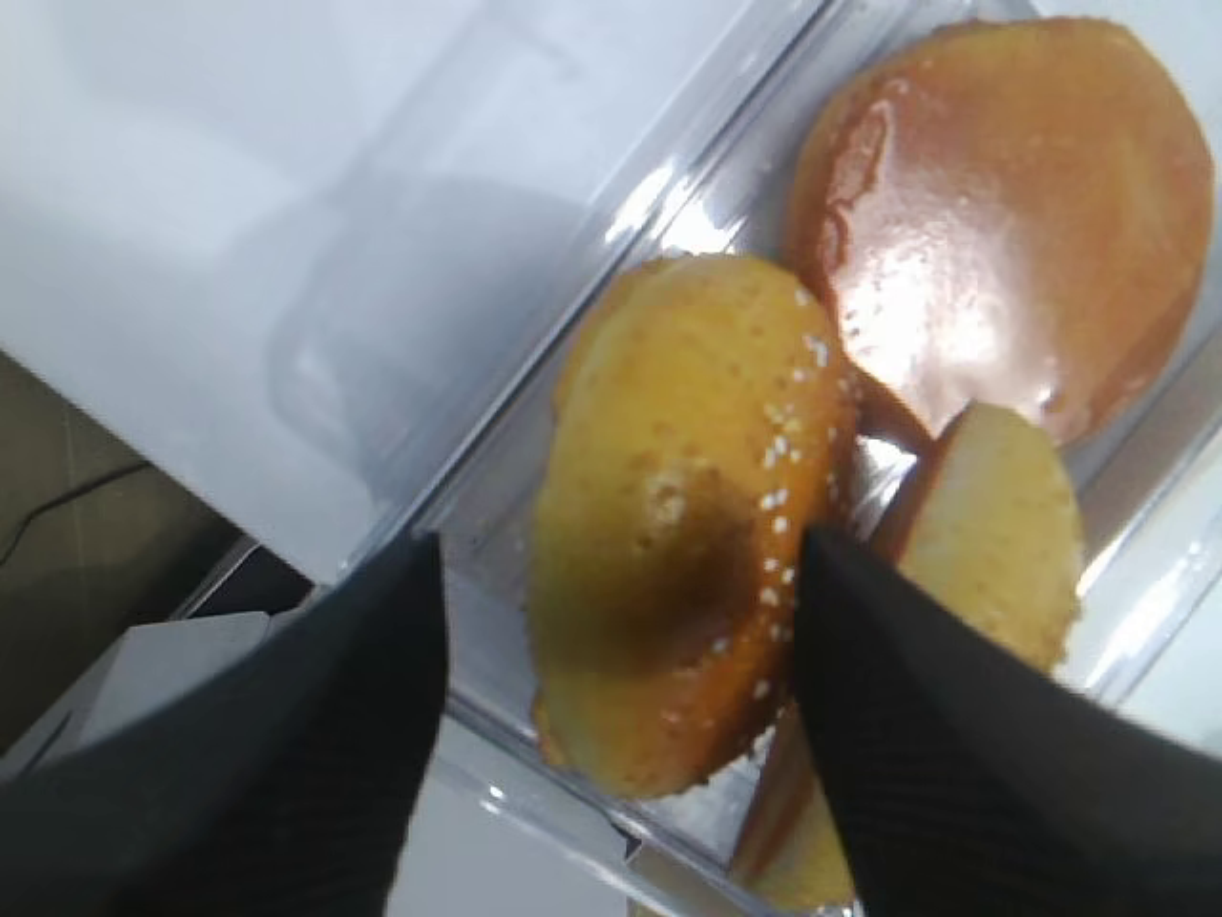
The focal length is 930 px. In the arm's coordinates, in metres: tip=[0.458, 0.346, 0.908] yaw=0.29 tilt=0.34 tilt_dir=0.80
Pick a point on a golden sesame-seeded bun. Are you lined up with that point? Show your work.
Golden sesame-seeded bun: at (707, 411)
Where the gripper would land: (620, 630)
Error right in the image ≈ 0.012 m
Error up in the image ≈ 0.028 m
Image right, in the arm's axes = (cos(yaw), sin(yaw)) = (cos(0.29), sin(0.29)) = (0.958, 0.286)
Image up, in the arm's axes = (-sin(yaw), cos(yaw)) = (-0.286, 0.958)
Move = error right × image right + error up × image up = 0.012 × (0.958, 0.286) + 0.028 × (-0.286, 0.958) = (0.003, 0.030) m
New position = tip + move = (0.458, 0.346) + (0.003, 0.030) = (0.461, 0.376) m
Length of the move = √(0.003² + 0.030²) = 0.030 m
Lined up (within 0.02 m)? 0.030 ≥ 0.02, so no
